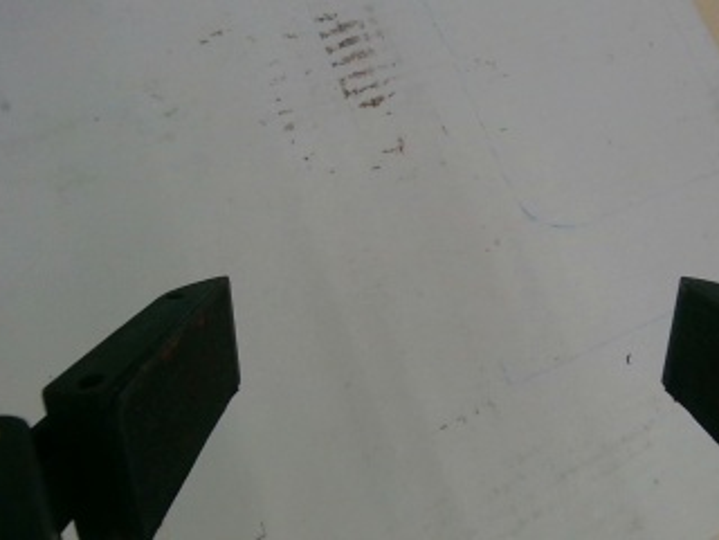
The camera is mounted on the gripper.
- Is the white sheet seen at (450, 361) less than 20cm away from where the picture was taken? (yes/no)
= no
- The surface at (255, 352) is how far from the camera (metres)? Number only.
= 0.268
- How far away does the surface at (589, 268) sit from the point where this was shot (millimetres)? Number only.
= 292
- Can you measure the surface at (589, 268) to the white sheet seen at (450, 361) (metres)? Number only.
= 0.107
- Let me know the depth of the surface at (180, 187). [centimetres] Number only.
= 28.6
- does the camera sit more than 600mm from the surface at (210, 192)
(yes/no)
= no
